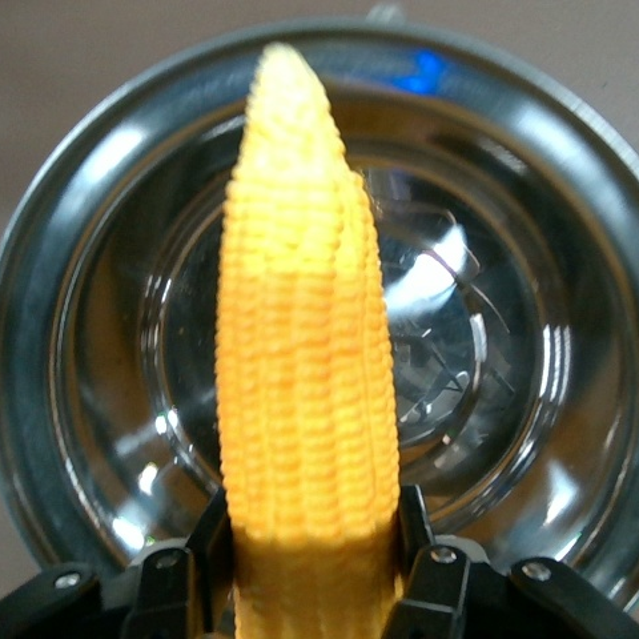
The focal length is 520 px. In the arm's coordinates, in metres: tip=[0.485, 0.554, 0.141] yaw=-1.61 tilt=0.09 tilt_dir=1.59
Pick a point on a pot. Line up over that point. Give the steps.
Pot: at (631, 266)
Where the gripper would land: (319, 509)
Error right in the image ~ 0.106 m
Error up in the image ~ 0.074 m
Image right, in the arm's axes = (cos(yaw), sin(yaw)) = (cos(-1.61), sin(-1.61)) = (-0.039, -0.999)
Image up, in the arm's axes = (-sin(yaw), cos(yaw)) = (0.999, -0.039)
Move = error right * image right + error up * image up = 0.106 * (-0.039, -0.999) + 0.074 * (0.999, -0.039) = (0.070, -0.109) m
Goal = tip + move = (0.485, 0.554) + (0.070, -0.109) = (0.555, 0.445) m
Distance to move = sqrt(0.070**2 + (-0.109)**2) = 0.130 m
Lined up before moving (within 0.02 m)? 0.130 >= 0.02, so no
